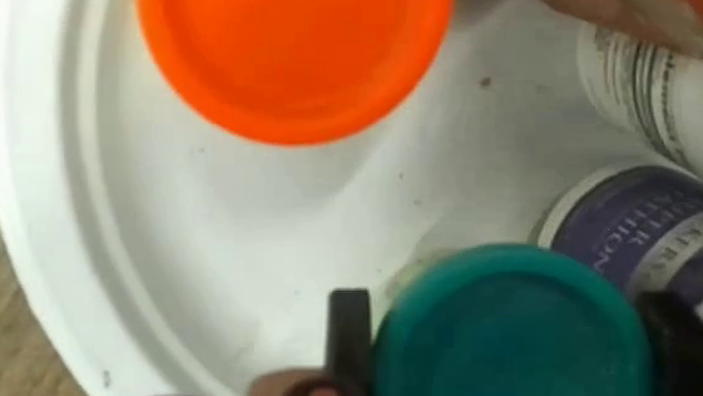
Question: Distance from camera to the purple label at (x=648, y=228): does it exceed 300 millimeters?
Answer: no

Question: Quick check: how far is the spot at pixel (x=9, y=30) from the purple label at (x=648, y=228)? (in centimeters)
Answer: about 13.3 centimeters

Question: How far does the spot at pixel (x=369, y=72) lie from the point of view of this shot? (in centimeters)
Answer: about 15.3 centimeters

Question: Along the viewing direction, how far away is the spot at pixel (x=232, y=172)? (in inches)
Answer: about 8.3 inches

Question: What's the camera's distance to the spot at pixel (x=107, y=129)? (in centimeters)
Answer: about 19.7 centimeters

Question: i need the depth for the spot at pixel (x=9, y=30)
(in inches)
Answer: about 7.0 inches

